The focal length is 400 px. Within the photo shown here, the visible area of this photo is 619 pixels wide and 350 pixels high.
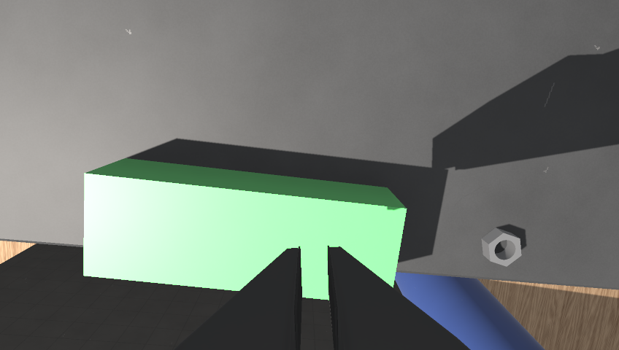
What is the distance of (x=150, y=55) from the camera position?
0.190m

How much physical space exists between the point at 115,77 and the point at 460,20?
165 millimetres

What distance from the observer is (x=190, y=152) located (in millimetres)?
199

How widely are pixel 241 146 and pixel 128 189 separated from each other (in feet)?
0.189

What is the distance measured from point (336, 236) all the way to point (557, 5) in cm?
15.0

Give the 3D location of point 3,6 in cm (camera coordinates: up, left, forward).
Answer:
(7.7, 14.0, 18.4)

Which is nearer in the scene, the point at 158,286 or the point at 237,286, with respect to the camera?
the point at 237,286

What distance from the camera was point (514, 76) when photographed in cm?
19.5

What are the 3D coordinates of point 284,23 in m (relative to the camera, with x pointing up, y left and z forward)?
(0.071, 0.012, 0.188)

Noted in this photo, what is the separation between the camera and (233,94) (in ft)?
0.636

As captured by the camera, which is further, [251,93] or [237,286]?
[251,93]

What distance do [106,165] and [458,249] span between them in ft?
0.579

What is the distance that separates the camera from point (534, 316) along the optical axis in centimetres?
113.1

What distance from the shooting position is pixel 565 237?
212mm

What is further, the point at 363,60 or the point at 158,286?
the point at 158,286

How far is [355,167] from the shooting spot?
0.202 m

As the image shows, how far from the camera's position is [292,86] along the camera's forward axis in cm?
19.4
